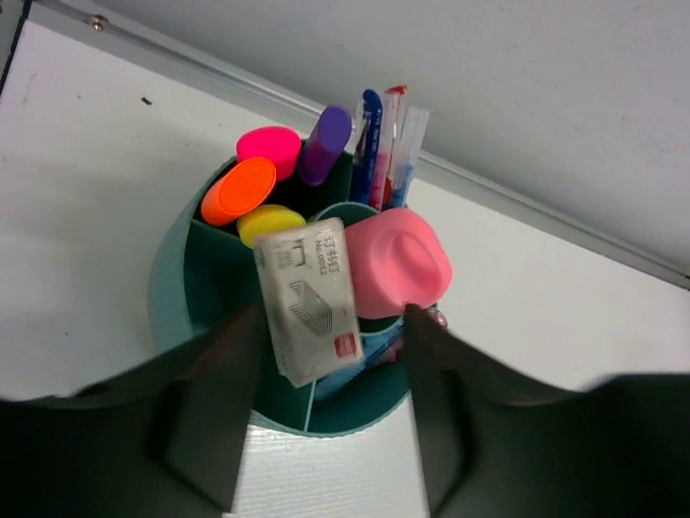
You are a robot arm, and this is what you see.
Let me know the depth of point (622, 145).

about 0.483 metres

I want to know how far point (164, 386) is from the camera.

about 0.076 metres

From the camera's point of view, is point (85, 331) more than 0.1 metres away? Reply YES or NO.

YES

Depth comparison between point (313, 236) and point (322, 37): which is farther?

point (322, 37)

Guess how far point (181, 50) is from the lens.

about 0.315 metres

